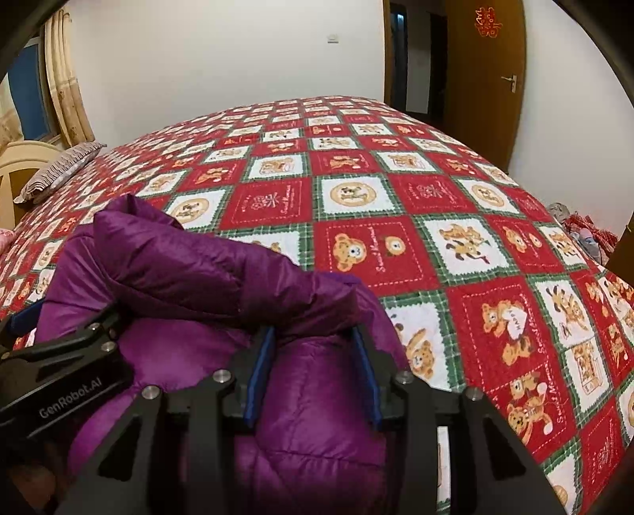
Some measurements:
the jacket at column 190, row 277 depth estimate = 92 mm
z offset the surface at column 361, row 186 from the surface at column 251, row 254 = 166 mm
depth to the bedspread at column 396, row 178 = 280 mm
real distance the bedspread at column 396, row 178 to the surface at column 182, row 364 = 299 mm
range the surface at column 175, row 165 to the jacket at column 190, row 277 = 413 mm
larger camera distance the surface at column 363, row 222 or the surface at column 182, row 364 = the surface at column 363, row 222
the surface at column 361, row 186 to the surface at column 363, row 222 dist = 72 mm
